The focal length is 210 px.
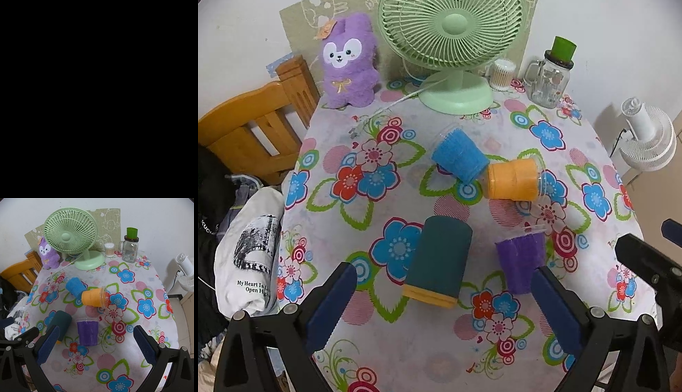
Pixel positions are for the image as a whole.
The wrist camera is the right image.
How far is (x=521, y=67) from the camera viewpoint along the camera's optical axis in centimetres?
49.5

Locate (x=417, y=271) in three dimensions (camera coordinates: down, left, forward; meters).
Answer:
(0.086, 0.026, 0.230)

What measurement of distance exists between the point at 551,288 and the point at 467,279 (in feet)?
0.669

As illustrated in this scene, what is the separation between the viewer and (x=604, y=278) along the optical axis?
10.38 inches

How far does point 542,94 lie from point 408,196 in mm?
398

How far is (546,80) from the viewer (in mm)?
392

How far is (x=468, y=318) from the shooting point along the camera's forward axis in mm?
248

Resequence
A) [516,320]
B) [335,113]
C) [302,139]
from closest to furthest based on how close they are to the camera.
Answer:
[516,320] → [335,113] → [302,139]

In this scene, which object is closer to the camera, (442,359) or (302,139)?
(442,359)

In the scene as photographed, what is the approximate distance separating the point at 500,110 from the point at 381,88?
0.299m

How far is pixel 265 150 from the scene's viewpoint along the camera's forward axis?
574mm

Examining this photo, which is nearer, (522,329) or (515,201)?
(522,329)

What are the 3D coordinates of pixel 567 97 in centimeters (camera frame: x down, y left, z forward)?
(-30.2, -37.9, 49.9)

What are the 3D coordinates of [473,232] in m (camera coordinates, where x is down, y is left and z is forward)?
(0.053, -0.048, 0.305)

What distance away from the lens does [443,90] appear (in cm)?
43.3

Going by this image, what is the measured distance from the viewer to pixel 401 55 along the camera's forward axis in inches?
11.49

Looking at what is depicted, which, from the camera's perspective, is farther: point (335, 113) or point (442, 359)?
point (335, 113)

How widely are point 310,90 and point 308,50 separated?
110mm

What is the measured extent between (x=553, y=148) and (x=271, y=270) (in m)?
0.700

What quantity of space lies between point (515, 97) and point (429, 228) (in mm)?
406

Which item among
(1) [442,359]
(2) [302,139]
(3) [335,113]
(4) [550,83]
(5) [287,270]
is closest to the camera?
(1) [442,359]

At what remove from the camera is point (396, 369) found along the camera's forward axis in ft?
0.685

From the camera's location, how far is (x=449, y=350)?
22.5 centimetres
